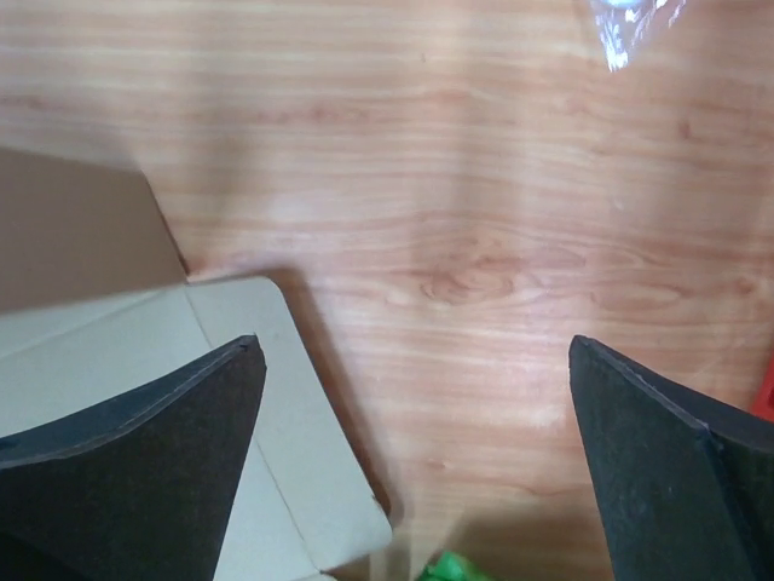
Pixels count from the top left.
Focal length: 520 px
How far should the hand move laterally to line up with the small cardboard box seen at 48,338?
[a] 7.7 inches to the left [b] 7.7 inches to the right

a

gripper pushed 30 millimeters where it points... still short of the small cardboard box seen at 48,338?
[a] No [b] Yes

b

